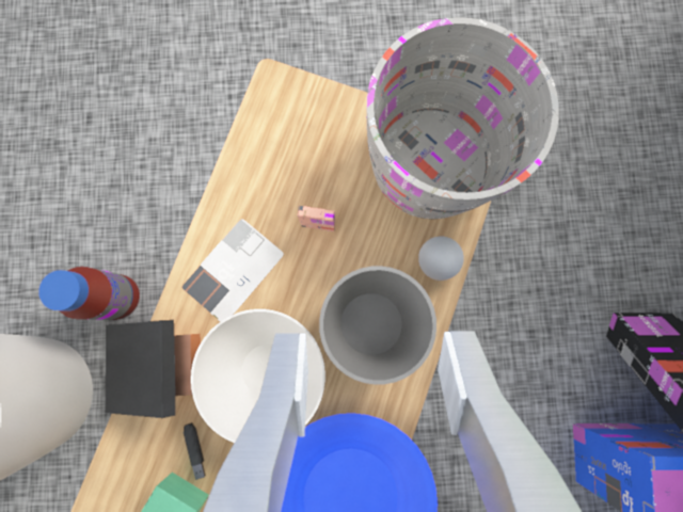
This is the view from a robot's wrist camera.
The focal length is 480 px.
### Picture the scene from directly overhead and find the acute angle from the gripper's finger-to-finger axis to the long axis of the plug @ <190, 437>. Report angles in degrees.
74 degrees

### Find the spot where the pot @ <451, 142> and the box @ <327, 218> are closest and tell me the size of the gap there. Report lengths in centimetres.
4.7 cm

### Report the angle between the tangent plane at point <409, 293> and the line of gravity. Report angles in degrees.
9 degrees

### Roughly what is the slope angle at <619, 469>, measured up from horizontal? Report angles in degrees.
90 degrees

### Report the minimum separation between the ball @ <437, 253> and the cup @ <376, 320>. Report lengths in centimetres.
3.1 cm

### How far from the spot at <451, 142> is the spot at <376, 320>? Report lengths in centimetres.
18.8 cm

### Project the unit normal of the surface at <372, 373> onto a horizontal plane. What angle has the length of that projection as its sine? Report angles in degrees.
80 degrees

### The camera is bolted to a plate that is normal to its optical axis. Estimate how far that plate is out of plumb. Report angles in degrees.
82 degrees

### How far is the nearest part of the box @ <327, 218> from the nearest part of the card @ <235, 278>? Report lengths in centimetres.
3.0 cm

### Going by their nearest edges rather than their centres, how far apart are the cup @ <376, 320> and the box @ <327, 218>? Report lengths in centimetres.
5.4 cm

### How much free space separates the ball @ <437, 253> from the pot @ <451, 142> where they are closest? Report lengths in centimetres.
1.7 cm

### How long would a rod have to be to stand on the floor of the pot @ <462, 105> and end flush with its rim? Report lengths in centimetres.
11.9 cm

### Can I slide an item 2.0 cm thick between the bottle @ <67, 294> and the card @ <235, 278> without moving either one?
yes

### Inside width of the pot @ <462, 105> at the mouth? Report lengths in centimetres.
12.9 cm

